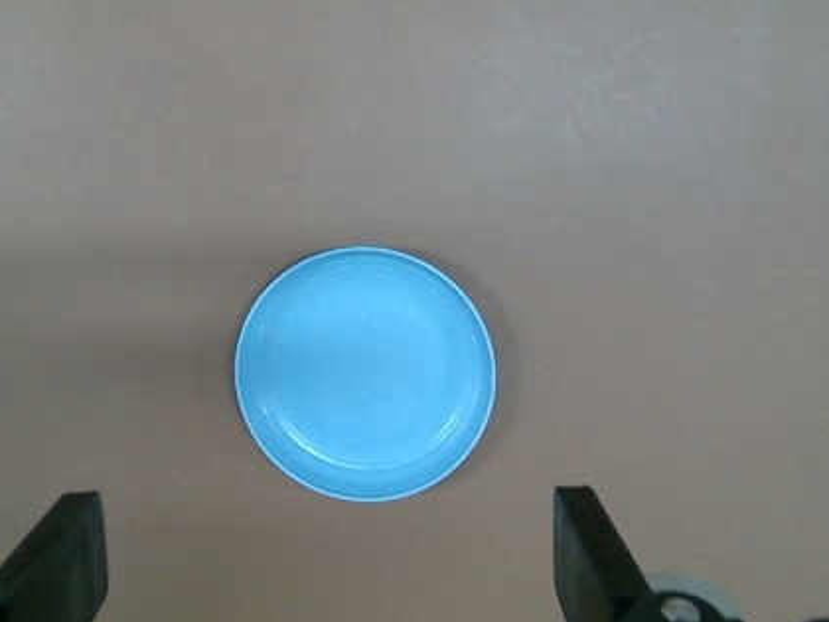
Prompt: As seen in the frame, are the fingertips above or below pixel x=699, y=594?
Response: Above

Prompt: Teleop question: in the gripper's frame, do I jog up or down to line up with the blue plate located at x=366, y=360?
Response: Down

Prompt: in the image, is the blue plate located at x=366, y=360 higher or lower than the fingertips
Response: Higher

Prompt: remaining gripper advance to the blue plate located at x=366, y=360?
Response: 422 mm

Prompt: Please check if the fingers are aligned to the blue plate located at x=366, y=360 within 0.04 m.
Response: Nope

